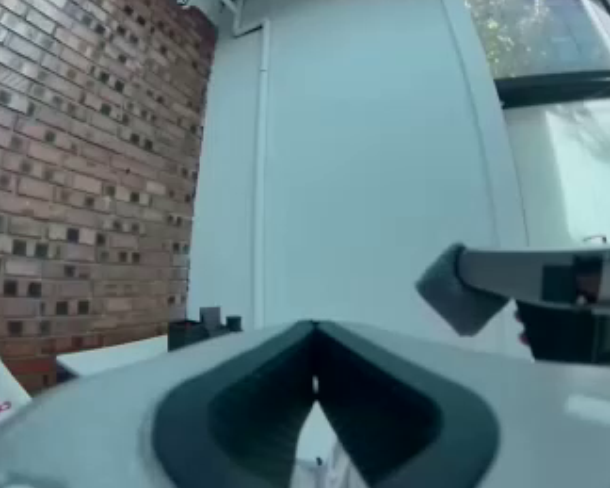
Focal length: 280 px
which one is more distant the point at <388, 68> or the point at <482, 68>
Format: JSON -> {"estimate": "point at <388, 68>"}
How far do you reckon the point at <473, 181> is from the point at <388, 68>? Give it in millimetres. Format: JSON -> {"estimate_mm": 557}
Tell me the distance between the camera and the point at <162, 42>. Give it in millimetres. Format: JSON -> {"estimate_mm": 1000}
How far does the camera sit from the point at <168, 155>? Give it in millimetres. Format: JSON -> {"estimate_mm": 1128}
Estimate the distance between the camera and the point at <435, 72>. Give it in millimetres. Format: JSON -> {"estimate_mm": 891}
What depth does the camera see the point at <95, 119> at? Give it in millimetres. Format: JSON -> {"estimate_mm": 793}
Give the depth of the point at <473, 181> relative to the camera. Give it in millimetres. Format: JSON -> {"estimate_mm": 846}
